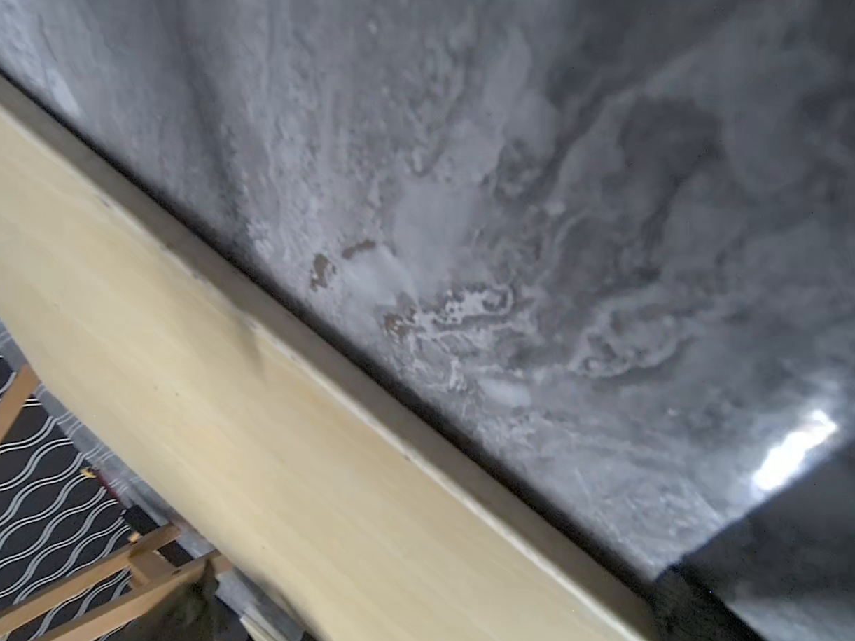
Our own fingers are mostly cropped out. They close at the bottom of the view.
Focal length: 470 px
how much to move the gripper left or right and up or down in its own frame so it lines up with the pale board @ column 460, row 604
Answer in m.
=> right 0.003 / down 0.030
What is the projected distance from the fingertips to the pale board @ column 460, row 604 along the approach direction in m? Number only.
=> 0.023
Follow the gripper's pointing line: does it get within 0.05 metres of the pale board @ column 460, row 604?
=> Yes.
